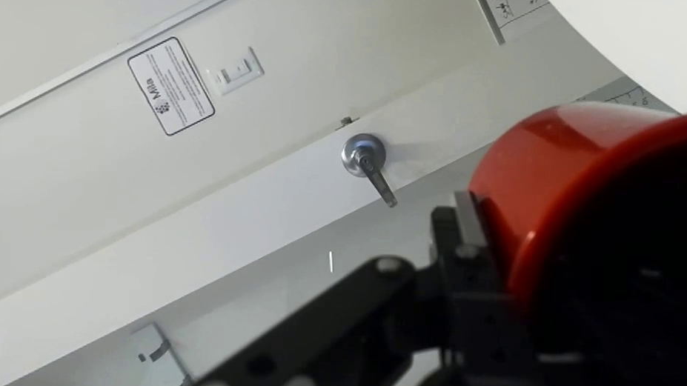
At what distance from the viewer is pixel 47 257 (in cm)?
151.3

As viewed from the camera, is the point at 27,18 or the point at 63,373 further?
the point at 63,373

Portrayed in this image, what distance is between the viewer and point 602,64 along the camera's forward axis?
1193 millimetres

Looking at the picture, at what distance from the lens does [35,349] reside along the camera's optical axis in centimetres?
136.4

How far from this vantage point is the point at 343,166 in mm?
1230

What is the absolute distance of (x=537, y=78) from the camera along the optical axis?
1.189 m

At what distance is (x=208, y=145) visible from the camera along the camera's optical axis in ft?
4.714

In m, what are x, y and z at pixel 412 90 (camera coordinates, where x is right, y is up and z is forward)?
(0.179, 0.267, 1.388)

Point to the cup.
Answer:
(519,168)

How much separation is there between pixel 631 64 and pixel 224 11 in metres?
1.110

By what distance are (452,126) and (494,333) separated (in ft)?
3.788

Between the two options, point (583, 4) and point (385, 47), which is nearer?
point (583, 4)

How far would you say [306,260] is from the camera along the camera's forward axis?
1531 mm

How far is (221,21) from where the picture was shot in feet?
4.487

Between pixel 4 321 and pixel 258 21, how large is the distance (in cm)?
93.5

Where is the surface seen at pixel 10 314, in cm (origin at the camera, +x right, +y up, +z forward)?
(-78.0, -28.3, 134.7)

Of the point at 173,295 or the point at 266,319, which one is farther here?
the point at 266,319

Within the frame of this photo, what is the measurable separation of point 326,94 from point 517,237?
1.308m
